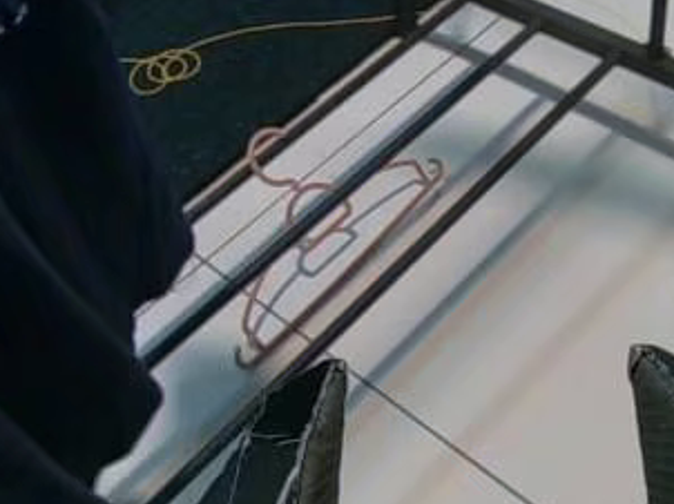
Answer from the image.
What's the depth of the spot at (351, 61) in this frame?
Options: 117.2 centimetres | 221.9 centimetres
117.2 centimetres
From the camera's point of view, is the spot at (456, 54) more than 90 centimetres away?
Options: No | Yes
Yes
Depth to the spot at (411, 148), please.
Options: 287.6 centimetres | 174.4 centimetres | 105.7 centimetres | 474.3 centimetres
105.7 centimetres
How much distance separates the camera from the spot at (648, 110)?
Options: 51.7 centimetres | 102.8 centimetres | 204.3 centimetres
102.8 centimetres
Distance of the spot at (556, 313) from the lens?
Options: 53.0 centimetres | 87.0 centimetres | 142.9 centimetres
87.0 centimetres
